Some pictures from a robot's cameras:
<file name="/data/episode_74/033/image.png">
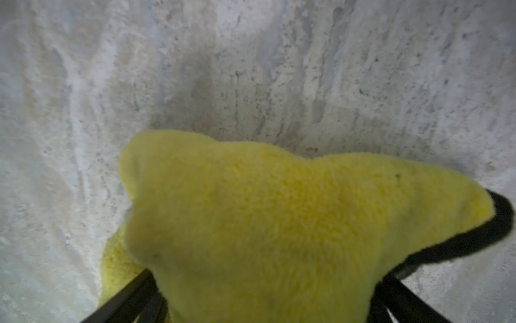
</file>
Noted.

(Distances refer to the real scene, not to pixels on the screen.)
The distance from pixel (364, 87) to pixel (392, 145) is 1.2 inches.
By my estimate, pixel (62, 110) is 3.2 inches from the camera.
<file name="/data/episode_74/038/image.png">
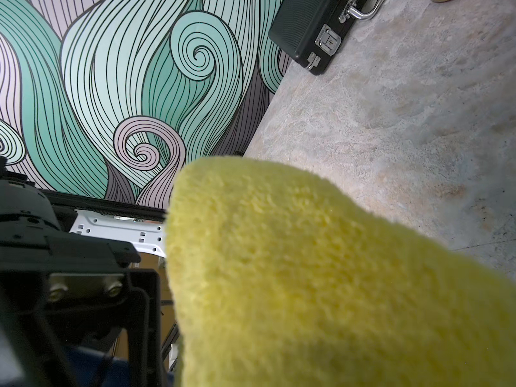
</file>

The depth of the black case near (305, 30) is 14.2 inches.
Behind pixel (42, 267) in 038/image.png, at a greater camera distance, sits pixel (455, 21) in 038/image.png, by 5.9 inches.
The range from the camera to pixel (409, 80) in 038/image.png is 10.2 inches.
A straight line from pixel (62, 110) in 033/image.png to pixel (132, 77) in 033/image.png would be 1.4 inches long.
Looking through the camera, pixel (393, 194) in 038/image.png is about 9.8 inches away.
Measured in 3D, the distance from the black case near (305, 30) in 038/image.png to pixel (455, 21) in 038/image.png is 8.2 inches.
